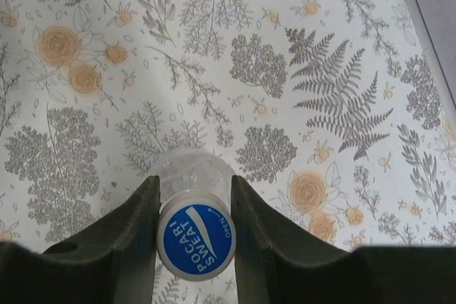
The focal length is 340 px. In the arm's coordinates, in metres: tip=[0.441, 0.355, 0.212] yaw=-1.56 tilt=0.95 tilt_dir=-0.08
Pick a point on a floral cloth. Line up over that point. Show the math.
Floral cloth: at (111, 48)
Where the gripper would land: (197, 183)
Gap right in the picture ≈ -0.065 m
Gap up in the picture ≈ 0.123 m
Picture right, in the arm's axes = (cos(yaw), sin(yaw)) = (cos(-1.56), sin(-1.56)) = (0.011, -1.000)
Picture up, in the arm's axes = (-sin(yaw), cos(yaw)) = (1.000, 0.011)
Move = gap right × picture right + gap up × picture up = -0.065 × (0.011, -1.000) + 0.123 × (1.000, 0.011) = (0.122, 0.066) m
Goal = tip + move = (0.441, 0.355) + (0.122, 0.066) = (0.563, 0.421) m
Distance to move = √(0.122² + 0.066²) = 0.139 m
Already lined up (within 0.02 m)? 0.139 ≥ 0.02, so no
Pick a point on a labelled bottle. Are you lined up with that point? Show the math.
Labelled bottle: at (197, 240)
Where the gripper would land: (197, 183)
Gap right in the picture ≈ -0.003 m
Gap up in the picture ≈ -0.019 m
Picture right, in the arm's axes = (cos(yaw), sin(yaw)) = (cos(-1.56), sin(-1.56)) = (0.011, -1.000)
Picture up, in the arm's axes = (-sin(yaw), cos(yaw)) = (1.000, 0.011)
Move = gap right × picture right + gap up × picture up = -0.003 × (0.011, -1.000) + (-0.019) × (1.000, 0.011) = (-0.019, 0.003) m
Goal = tip + move = (0.441, 0.355) + (-0.019, 0.003) = (0.422, 0.358) m
Distance to move = √((-0.019)² + 0.003²) = 0.019 m
Lined up (within 0.02 m)? 0.019 < 0.02, so yes
